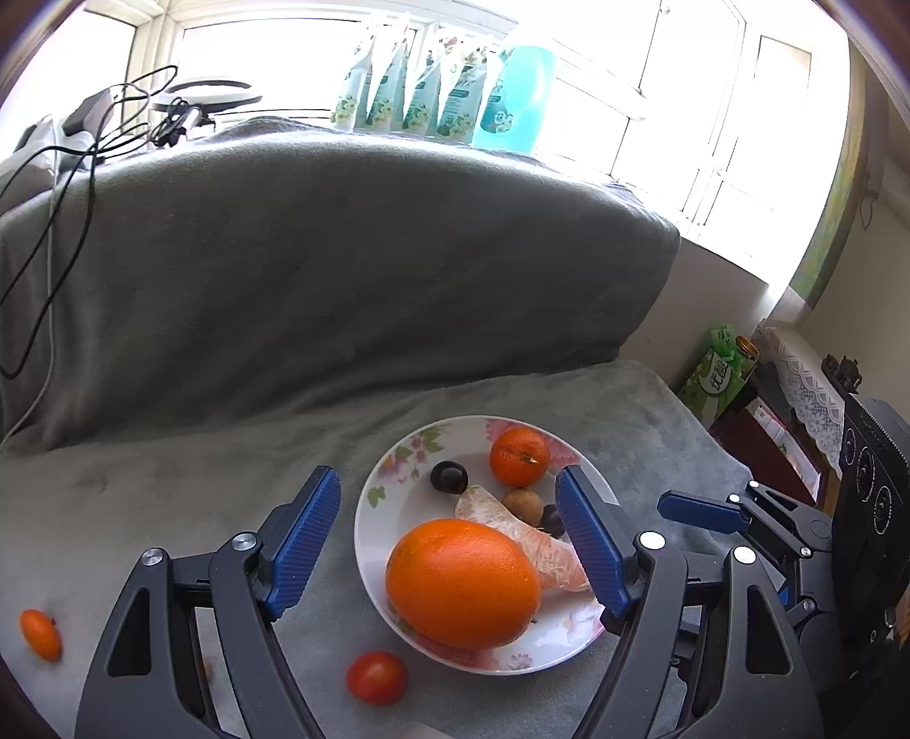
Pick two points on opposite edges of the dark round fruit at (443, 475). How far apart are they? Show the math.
Actual size ≈ 2.5 cm
Opposite edges: (430, 473), (468, 480)
Size in pixels = sqrt((468 - 430)^2 + (480 - 473)^2) = 39 px
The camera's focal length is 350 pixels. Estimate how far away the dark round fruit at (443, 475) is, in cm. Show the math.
Distance from the camera = focal length * actual size / size in pixels = 350 * 2.5 / 39 = 22.4 cm
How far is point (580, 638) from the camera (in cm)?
14.6
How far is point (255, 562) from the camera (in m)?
0.067
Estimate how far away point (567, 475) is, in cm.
10.6
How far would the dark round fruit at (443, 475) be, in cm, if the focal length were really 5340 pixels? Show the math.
Distance from the camera = focal length * actual size / size in pixels = 5340 * 2.5 / 39 = 342.3 cm
